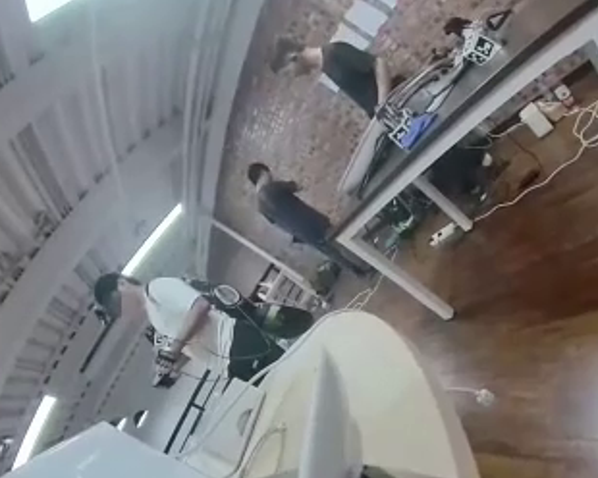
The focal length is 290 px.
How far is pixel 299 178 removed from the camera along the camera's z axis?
12.096 feet

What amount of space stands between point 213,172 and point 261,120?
130.3 centimetres

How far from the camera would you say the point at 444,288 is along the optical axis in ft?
4.82

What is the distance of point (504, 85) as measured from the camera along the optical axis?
22.19 inches

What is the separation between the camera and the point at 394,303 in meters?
1.91

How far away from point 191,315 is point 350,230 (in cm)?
80.5

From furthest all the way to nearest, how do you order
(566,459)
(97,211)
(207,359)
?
(97,211)
(207,359)
(566,459)

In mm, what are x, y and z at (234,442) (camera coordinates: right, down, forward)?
(-137, 370, 458)

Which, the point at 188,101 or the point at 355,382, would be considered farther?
the point at 188,101

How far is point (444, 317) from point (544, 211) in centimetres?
69.5

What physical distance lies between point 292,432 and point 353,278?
2976 mm

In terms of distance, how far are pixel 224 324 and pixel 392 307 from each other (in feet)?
3.75

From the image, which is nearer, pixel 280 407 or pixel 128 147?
pixel 280 407

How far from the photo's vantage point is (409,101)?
1.00 meters

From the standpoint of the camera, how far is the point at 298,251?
4.81 metres

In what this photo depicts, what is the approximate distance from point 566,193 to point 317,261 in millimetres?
3854

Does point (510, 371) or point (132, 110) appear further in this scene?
point (132, 110)

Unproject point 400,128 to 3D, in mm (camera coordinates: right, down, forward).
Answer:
(314, -373, 935)

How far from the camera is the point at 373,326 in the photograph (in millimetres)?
296

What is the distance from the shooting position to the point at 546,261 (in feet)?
2.97

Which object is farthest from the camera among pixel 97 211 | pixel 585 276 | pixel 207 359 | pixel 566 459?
pixel 97 211

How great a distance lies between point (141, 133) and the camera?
3.14 metres

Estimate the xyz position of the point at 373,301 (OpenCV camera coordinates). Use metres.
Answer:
(0.607, 0.500, 2.300)
